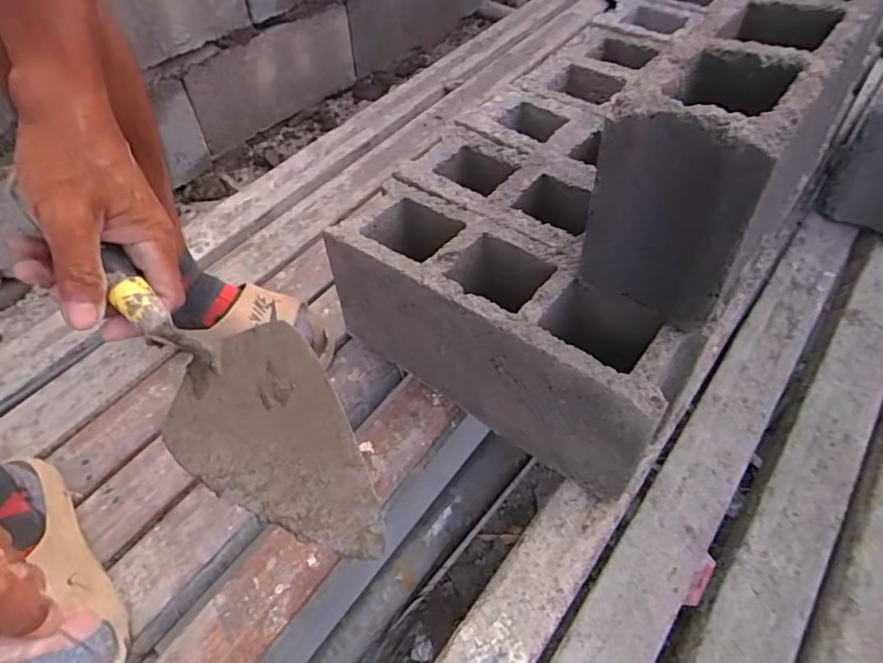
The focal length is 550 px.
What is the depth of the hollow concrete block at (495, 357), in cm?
62.9
